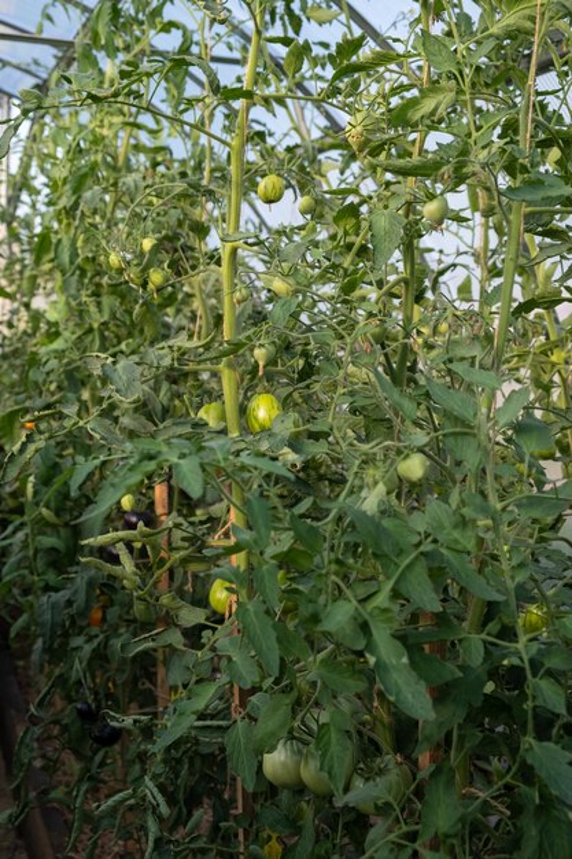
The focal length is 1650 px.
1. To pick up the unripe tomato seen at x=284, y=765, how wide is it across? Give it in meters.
0.06 m
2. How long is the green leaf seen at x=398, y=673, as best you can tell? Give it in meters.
0.12 m
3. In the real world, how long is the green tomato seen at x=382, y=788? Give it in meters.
0.08 m
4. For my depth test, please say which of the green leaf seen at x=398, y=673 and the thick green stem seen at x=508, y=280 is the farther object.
the thick green stem
